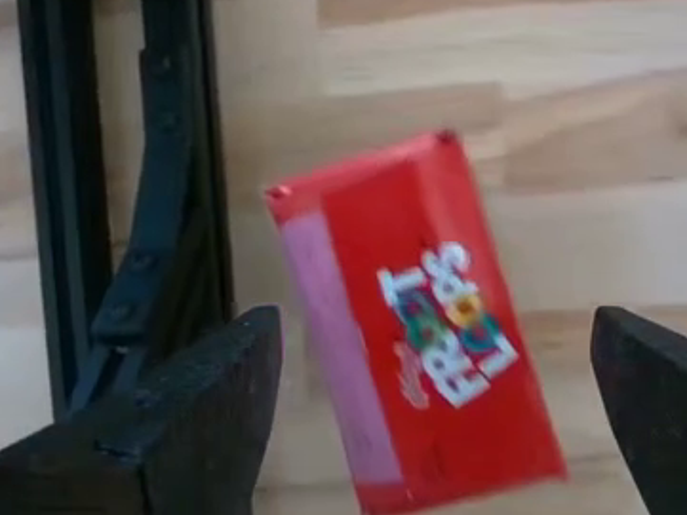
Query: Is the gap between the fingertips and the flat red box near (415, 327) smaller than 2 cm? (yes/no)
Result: no
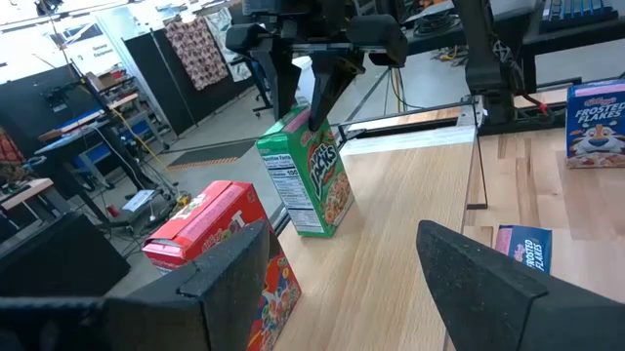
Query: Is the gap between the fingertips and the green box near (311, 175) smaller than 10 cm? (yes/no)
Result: no
